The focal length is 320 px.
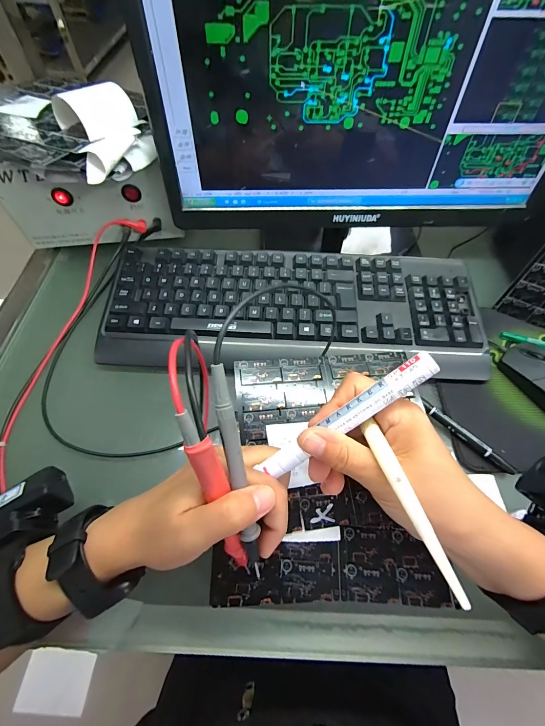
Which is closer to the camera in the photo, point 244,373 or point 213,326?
point 244,373

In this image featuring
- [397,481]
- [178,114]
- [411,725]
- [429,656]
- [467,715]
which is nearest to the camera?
[397,481]

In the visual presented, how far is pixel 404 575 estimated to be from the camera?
0.233 m

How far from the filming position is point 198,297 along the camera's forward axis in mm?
371

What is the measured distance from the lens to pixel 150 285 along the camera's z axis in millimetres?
375

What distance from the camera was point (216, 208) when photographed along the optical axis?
381mm

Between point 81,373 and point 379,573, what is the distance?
33.6cm

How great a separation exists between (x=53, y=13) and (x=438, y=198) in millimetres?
2389

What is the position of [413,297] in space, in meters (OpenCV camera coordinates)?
(0.166, -0.077, 0.377)

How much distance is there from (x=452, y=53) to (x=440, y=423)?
337 millimetres

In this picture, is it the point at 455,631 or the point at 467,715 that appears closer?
the point at 455,631

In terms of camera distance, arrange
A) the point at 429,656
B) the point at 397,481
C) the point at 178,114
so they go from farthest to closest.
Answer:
the point at 178,114
the point at 429,656
the point at 397,481

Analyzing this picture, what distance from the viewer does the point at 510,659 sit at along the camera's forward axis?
24.4 cm

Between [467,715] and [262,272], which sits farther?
[467,715]

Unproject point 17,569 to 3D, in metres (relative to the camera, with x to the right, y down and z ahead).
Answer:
(-0.160, 0.130, 0.201)

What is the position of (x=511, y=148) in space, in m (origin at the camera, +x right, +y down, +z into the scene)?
(0.253, -0.227, 0.338)

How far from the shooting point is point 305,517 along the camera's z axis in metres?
0.245

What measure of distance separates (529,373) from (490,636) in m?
0.246

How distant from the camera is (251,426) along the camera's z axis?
266 millimetres

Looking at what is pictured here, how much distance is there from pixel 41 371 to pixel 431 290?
452mm

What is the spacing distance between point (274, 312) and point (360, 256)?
136mm

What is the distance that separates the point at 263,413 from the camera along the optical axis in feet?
0.895

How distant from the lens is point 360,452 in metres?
0.190
